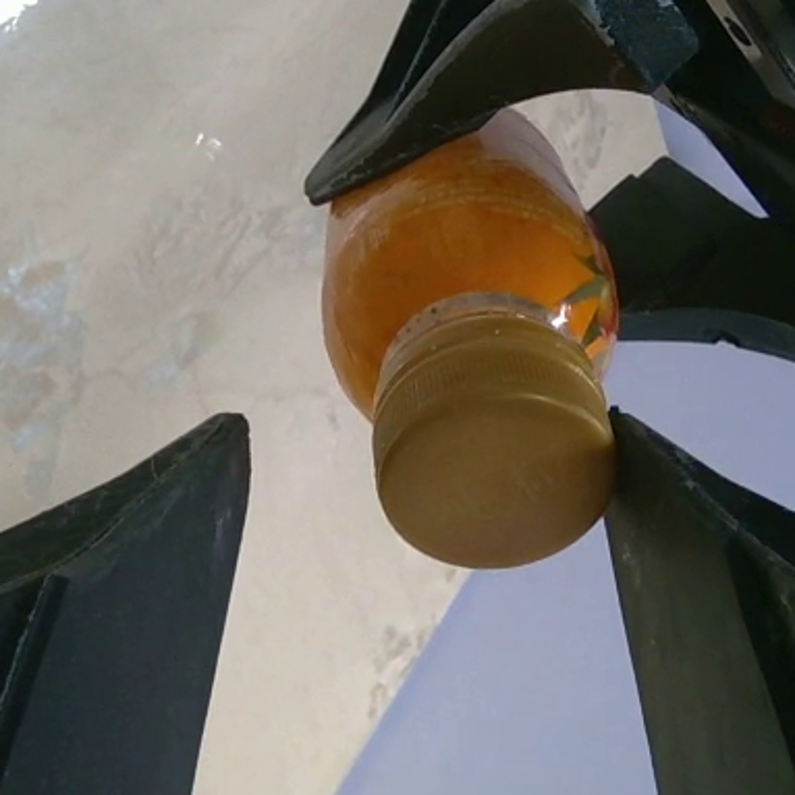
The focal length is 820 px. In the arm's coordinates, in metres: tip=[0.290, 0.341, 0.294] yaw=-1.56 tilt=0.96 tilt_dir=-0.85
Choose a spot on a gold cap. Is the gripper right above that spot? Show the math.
Gold cap: at (490, 418)
Spot straight below the gripper: (420, 430)
Offset right in the image ≈ -0.011 m, ignoring height (the point only appears right of the landing spot because of the viewpoint)
Offset up in the image ≈ 0.013 m
Image right, in the arm's axes = (cos(yaw), sin(yaw)) = (cos(-1.56), sin(-1.56)) = (0.011, -1.000)
Image up, in the arm's axes = (-sin(yaw), cos(yaw)) = (1.000, 0.011)
Move = offset right × image right + offset up × image up = -0.011 × (0.011, -1.000) + 0.013 × (1.000, 0.011) = (0.013, 0.011) m
Goal = tip + move = (0.290, 0.341) + (0.013, 0.011) = (0.303, 0.352) m
Length of the move = √(0.013² + 0.011²) = 0.017 m
Lined up (within 0.02 m)? 0.017 < 0.02, so yes
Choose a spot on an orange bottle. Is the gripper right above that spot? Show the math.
Orange bottle: at (468, 287)
Spot straight below the gripper: (420, 430)
Offset right in the image ≈ 0.012 m
Offset up in the image ≈ 0.025 m
Image right, in the arm's axes = (cos(yaw), sin(yaw)) = (cos(-1.56), sin(-1.56)) = (0.011, -1.000)
Image up, in the arm's axes = (-sin(yaw), cos(yaw)) = (1.000, 0.011)
Move = offset right × image right + offset up × image up = 0.012 × (0.011, -1.000) + 0.025 × (1.000, 0.011) = (0.025, -0.012) m
Goal = tip + move = (0.290, 0.341) + (0.025, -0.012) = (0.315, 0.329) m
Length of the move = √(0.025² + (-0.012)²) = 0.028 m
Lined up (within 0.02 m)? 0.028 ≥ 0.02, so no
